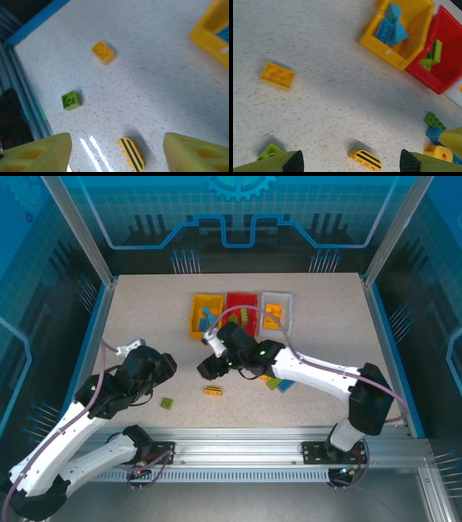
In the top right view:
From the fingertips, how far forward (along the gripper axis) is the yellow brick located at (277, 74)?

About 19.5 cm.

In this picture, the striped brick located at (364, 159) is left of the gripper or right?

Pretty sure it's right.

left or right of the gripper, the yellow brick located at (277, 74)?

Left.

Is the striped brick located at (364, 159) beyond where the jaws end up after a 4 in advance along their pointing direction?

yes

